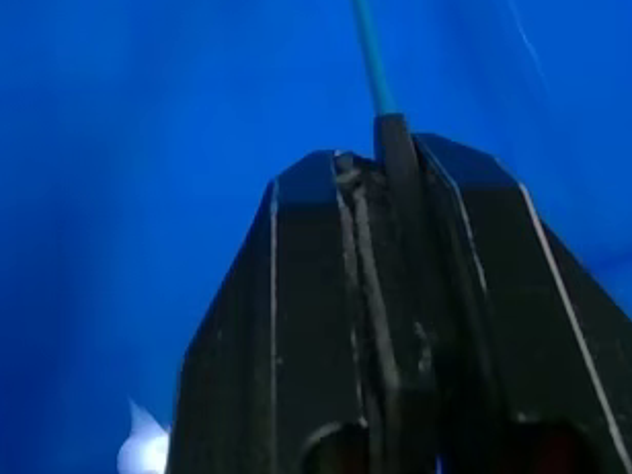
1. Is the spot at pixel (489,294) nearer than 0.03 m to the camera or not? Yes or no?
No.
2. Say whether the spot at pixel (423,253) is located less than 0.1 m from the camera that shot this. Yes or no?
Yes.
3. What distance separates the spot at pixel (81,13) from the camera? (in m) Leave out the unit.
0.209
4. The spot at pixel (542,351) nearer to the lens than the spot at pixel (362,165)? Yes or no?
Yes.
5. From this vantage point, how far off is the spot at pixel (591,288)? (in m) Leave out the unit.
0.067
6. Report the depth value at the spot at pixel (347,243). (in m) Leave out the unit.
0.072
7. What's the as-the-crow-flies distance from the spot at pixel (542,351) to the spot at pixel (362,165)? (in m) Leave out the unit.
0.031
